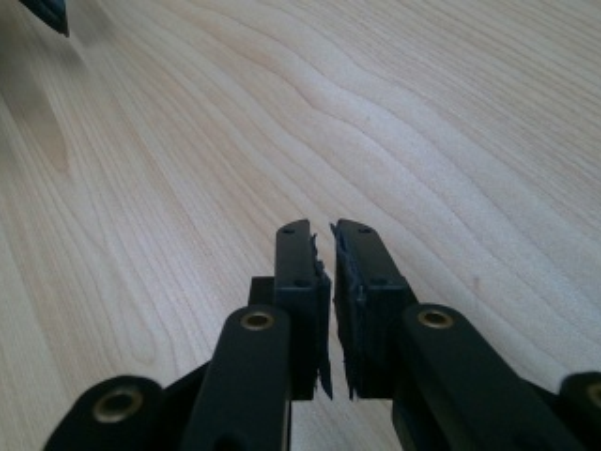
[INFO] pixel <6, 141> depth from viewpoint: 210 mm
[INFO] pixel <545, 207> depth from viewpoint: 139 mm
[INFO] pixel <530, 369> depth from viewpoint: 122 mm
[INFO] pixel <414, 44> depth from viewpoint: 177 mm
[INFO] pixel <96, 373> depth from viewpoint: 150 mm
[INFO] pixel <521, 68> depth from viewpoint: 161 mm
[INFO] pixel <156, 168> distance from viewpoint: 180 mm
[INFO] estimated 3D distance, pixel <156, 168> to pixel <414, 44>: 125 mm
